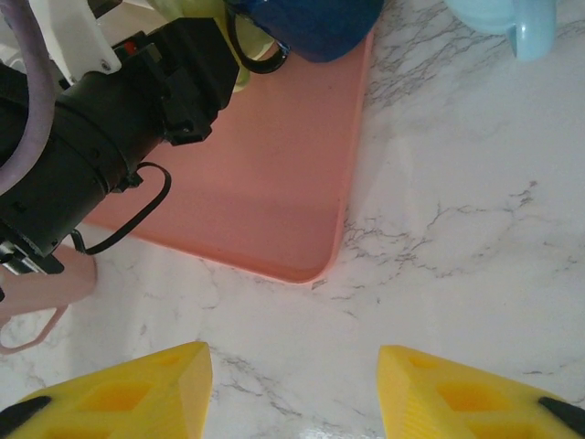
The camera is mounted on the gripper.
> Which of the light blue mug seen at column 526, row 22 or the pink handled mug seen at column 29, row 293 would a right-to-left scan of the image pass over second?
The pink handled mug
> If the two objects switched spots, which would shift right in the camera's view, the light blue mug seen at column 526, row 22 or the pink handled mug seen at column 29, row 293?
The pink handled mug
> If the pink handled mug seen at column 29, row 293 and the light blue mug seen at column 526, row 22 were towed in a line straight toward the camera, would the pink handled mug seen at column 29, row 293 be in front?
No
> In a camera frame with z pointing forward, is the z-offset from the pink handled mug seen at column 29, row 293 to the light blue mug seen at column 526, row 22 positive or negative?
Negative
